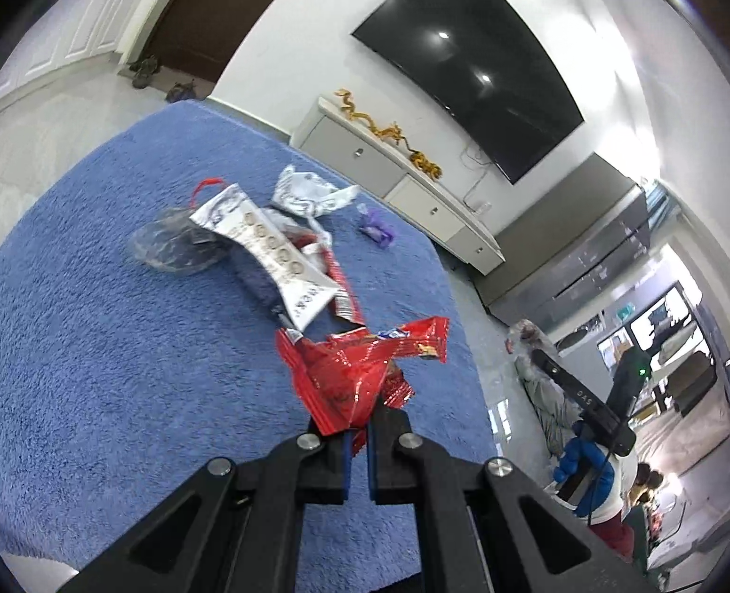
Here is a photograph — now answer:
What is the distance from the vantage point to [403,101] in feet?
4.828

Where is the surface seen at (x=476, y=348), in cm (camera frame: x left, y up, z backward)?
(-69.5, -31.8, -169.2)

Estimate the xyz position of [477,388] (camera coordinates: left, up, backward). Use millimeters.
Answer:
(-176, -140, -408)

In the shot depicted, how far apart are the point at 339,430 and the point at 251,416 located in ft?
0.394

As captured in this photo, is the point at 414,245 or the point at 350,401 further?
the point at 414,245

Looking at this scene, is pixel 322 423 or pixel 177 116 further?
pixel 177 116

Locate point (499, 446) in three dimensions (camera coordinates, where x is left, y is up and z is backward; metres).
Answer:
(-0.700, -0.767, -1.227)

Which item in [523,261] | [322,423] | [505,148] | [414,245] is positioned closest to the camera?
[322,423]

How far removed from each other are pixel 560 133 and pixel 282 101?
195.8 cm

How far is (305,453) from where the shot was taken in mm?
76

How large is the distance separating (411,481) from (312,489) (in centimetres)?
2.8

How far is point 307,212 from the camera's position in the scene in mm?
353

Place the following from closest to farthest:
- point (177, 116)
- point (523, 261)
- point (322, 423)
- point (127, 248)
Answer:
point (322, 423), point (127, 248), point (177, 116), point (523, 261)

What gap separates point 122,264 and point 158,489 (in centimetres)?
16.2

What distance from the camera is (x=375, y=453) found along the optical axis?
80 mm

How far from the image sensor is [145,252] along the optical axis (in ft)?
0.597

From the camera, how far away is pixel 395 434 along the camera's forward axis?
8.7cm

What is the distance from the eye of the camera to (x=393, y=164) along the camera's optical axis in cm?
153.0

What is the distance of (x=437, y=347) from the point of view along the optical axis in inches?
5.21

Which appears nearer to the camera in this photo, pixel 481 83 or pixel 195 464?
pixel 195 464

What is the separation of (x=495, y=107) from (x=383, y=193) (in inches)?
38.65

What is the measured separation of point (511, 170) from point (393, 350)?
7.330 feet

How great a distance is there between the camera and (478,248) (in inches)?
82.32
